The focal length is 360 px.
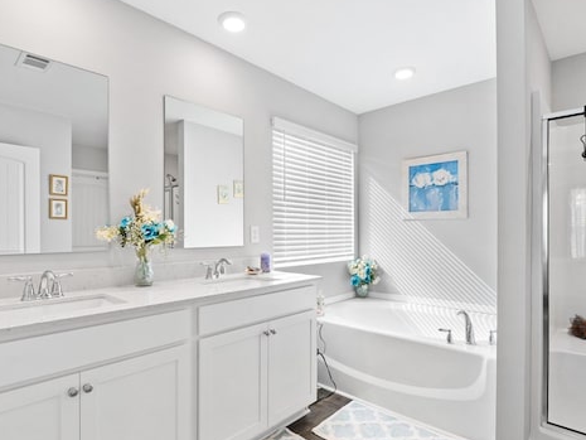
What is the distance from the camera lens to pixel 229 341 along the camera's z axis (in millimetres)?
1789

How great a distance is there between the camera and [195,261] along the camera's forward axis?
2.32 metres

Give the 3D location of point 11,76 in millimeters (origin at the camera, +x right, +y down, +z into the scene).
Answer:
(-1286, -656, 1668)

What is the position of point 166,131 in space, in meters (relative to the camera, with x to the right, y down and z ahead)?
(-0.77, -0.54, 2.21)

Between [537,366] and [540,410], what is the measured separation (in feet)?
0.80

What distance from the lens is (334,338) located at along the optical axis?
8.99 feet

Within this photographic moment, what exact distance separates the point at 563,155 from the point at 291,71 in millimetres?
1941

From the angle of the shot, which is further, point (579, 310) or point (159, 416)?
point (579, 310)

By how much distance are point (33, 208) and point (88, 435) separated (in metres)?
1.05

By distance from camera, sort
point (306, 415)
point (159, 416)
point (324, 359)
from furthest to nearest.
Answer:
point (324, 359)
point (306, 415)
point (159, 416)

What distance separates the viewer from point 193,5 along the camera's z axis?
6.81 feet

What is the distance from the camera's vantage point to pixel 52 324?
1221 millimetres

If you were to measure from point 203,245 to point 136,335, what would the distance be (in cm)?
98

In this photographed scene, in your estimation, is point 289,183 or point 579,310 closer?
point 579,310

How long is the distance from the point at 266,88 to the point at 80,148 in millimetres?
1495

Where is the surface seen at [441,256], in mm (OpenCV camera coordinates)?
(1368, 338, 3283)

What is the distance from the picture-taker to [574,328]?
6.74 feet

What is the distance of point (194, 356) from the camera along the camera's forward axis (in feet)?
5.42

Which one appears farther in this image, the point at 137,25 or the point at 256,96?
the point at 256,96

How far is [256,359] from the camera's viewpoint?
6.32 ft

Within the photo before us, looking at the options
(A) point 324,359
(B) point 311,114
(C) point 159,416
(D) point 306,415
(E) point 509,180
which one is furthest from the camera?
(B) point 311,114

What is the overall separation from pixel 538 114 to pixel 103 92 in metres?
2.36

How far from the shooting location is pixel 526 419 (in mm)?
1794
